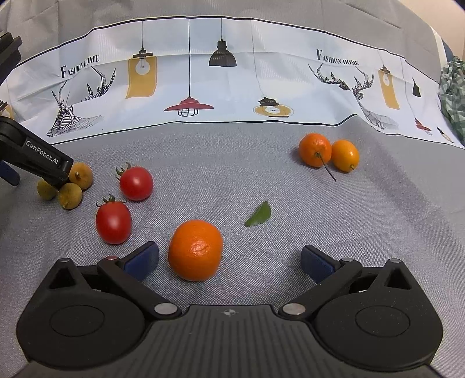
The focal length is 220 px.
Question: I need the width of the orange mandarin.
(a) 1.7 cm
(b) 0.9 cm
(c) 3.2 cm
Answer: c

Question: Who's farther from the camera here, the orange mandarin or the kumquat?
(a) the orange mandarin
(b) the kumquat
Answer: b

Question: What's the depth of the green leaf in this frame?
(a) 8.2 cm
(b) 79.2 cm
(c) 37.3 cm
(d) 17.5 cm
Answer: d

